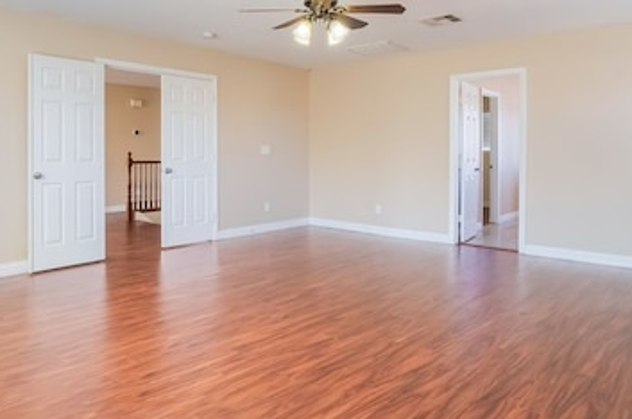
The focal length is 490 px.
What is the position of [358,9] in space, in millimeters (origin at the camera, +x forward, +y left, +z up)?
(3451, -300, 1451)

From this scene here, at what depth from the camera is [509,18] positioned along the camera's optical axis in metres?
5.14

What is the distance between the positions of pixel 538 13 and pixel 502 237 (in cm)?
343

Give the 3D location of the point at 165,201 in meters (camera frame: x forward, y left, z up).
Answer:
(6.02, 1.93, 0.11)

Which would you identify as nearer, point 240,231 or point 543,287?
point 543,287

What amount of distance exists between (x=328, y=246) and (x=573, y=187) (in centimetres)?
290

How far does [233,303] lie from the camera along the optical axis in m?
4.08

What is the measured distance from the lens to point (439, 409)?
2.64m

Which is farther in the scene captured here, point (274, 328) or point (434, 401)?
point (274, 328)

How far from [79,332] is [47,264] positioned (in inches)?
74.3

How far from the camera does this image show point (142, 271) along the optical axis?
4998mm

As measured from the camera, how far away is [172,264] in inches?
210

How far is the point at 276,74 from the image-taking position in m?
7.42

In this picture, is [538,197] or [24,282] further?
[538,197]

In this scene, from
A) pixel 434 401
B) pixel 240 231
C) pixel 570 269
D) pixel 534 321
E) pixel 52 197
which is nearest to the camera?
pixel 434 401

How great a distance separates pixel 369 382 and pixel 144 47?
4.54m

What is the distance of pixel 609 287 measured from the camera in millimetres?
5042

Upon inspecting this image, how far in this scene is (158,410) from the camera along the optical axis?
2.43 metres

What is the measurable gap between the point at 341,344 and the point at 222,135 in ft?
13.4

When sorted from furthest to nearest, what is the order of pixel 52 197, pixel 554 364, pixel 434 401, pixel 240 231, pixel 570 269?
pixel 240 231, pixel 570 269, pixel 52 197, pixel 554 364, pixel 434 401

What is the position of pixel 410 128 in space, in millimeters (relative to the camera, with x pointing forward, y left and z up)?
(7123, -1307, 1196)

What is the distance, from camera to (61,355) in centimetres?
294

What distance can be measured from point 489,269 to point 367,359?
2.86 metres
